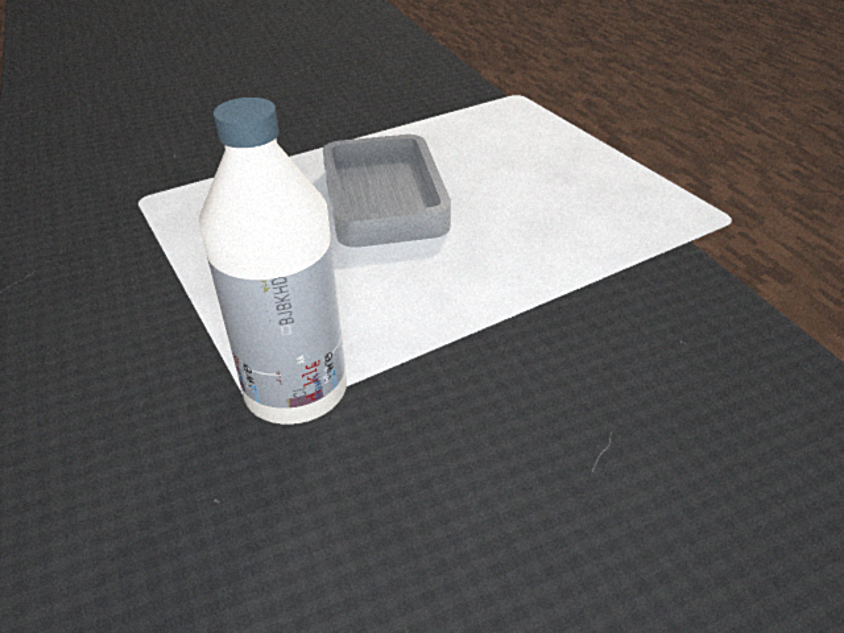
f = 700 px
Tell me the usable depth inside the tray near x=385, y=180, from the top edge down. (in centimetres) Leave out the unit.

1.7

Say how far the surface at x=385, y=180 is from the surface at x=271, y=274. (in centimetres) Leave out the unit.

31.3

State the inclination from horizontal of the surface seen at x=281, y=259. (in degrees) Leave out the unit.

90

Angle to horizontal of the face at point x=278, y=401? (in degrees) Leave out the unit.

90

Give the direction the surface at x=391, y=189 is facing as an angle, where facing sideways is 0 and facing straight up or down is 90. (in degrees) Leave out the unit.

90

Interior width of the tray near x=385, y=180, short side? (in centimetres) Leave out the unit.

8.3

